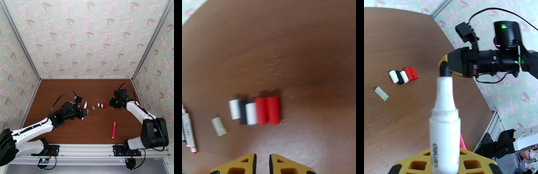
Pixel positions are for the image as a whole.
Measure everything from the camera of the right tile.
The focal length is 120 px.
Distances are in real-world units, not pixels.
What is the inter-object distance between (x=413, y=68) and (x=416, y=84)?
5.8 centimetres

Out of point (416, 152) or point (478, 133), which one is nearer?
point (416, 152)

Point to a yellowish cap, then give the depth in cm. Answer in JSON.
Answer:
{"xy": [381, 93], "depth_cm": 24.8}

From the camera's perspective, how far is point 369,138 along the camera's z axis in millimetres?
186

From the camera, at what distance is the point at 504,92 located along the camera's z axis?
2.062 feet

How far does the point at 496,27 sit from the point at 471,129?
35.6 cm

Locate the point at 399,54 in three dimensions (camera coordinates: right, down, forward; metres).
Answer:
(-0.162, -0.101, 0.344)

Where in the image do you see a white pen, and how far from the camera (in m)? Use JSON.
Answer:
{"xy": [443, 126], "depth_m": 0.048}

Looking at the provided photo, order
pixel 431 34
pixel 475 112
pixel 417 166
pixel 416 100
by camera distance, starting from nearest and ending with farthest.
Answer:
pixel 417 166 → pixel 416 100 → pixel 475 112 → pixel 431 34

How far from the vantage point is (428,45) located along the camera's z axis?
484mm

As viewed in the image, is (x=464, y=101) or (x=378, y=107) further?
(x=464, y=101)

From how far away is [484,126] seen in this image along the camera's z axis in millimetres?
505

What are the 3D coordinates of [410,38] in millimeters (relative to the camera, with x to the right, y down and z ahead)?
(-155, -185, 417)

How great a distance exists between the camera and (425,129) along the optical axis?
0.979 ft

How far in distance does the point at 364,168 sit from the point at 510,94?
698 millimetres

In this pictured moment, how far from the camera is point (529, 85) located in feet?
1.791

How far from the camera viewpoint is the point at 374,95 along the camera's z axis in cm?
23.8

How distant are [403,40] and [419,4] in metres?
0.357

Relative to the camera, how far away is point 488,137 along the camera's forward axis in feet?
1.565
